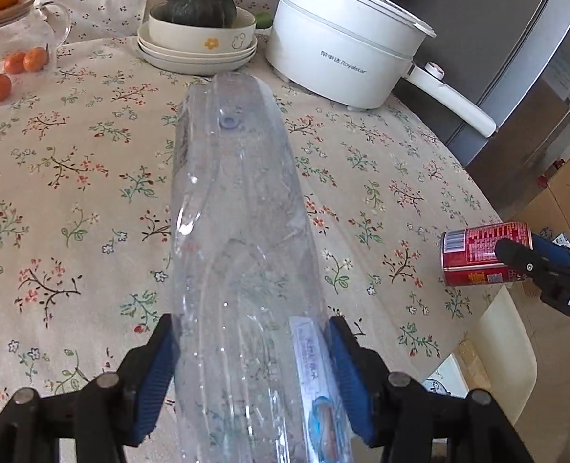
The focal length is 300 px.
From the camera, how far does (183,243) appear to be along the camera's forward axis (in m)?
0.116

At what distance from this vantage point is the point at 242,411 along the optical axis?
81mm

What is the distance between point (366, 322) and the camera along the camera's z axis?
0.764ft

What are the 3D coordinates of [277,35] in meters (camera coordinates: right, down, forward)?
(-0.003, -0.287, 0.372)

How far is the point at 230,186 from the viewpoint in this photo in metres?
0.134

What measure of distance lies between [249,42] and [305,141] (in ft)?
0.554

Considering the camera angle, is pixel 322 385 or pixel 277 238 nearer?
pixel 322 385

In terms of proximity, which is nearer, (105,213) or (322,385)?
(322,385)

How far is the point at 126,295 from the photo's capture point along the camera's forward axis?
0.181m

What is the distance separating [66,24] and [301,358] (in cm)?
51.2

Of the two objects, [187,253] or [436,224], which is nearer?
[187,253]

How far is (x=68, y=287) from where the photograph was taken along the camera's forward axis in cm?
16.7

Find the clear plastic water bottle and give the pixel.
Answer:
[246,281]

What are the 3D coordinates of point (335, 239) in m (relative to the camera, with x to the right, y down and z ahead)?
(0.046, 0.007, 0.271)

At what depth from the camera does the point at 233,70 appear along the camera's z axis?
15.20 inches

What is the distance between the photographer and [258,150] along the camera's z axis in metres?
0.151

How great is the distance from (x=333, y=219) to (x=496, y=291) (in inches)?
10.01

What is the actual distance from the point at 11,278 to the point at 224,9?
1.254ft

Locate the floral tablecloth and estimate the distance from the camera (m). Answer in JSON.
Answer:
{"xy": [45, 212], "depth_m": 0.187}
